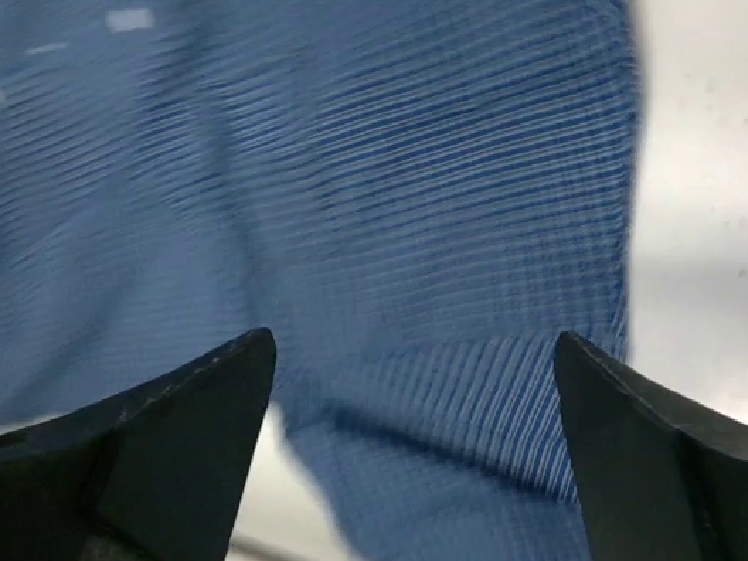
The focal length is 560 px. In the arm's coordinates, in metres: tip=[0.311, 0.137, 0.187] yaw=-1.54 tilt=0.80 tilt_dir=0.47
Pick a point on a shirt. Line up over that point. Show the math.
Shirt: at (393, 221)
Spot straight below the gripper: (552, 260)
Gap right in the image ≈ -0.100 m
Gap up in the image ≈ 0.019 m
Image right, in the arm's axes = (cos(yaw), sin(yaw)) = (cos(-1.54), sin(-1.54)) = (0.031, -1.000)
Image up, in the arm's axes = (-sin(yaw), cos(yaw)) = (1.000, 0.031)
Move = gap right × image right + gap up × image up = -0.100 × (0.031, -1.000) + 0.019 × (1.000, 0.031) = (0.016, 0.101) m
Goal = tip + move = (0.311, 0.137) + (0.016, 0.101) = (0.327, 0.238) m
Distance to move = √(0.016² + 0.101²) = 0.102 m
Lined up to begin with (within 0.02 m)? 0.102 ≥ 0.02, so no
